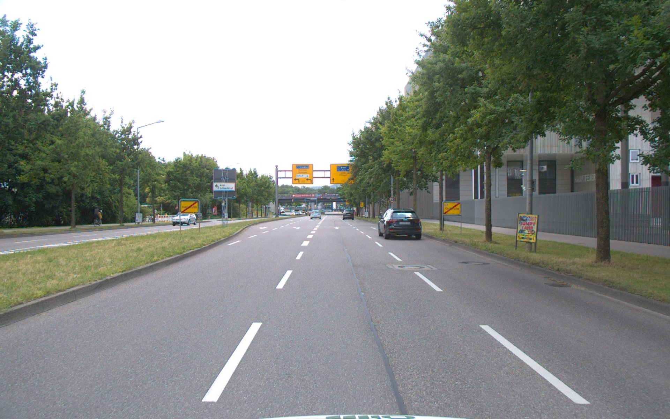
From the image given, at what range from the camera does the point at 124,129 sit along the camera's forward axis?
5216 centimetres

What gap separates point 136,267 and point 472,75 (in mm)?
15262

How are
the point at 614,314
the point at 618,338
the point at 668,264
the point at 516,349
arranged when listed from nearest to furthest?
the point at 516,349 < the point at 618,338 < the point at 614,314 < the point at 668,264

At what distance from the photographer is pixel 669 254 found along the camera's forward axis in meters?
17.9

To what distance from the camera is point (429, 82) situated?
23.2 m

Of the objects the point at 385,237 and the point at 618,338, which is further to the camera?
the point at 385,237

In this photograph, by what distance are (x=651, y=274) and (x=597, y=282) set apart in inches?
70.3

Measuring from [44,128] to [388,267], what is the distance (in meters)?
25.4

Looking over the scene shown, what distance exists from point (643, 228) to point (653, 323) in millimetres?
18570

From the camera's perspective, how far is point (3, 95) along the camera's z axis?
30.6 meters

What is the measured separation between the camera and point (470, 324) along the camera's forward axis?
736 centimetres

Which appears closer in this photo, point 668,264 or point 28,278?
point 28,278

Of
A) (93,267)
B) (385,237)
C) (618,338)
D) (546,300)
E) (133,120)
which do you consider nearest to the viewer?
(618,338)

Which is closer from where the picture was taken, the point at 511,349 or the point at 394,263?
the point at 511,349

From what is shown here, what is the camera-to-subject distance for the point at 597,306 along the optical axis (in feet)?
28.1

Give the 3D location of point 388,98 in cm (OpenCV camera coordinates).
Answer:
(445, -936, 5166)

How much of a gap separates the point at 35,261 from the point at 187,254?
3.92 metres

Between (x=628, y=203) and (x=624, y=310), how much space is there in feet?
61.5

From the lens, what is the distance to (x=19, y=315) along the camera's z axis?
722 centimetres

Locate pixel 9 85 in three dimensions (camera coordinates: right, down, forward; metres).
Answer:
(-19.48, -6.78, 33.18)

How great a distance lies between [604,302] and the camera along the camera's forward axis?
9158mm

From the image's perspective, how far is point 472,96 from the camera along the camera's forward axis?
21498 millimetres

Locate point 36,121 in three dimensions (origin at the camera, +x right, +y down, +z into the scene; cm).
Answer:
(-1690, -447, 3128)
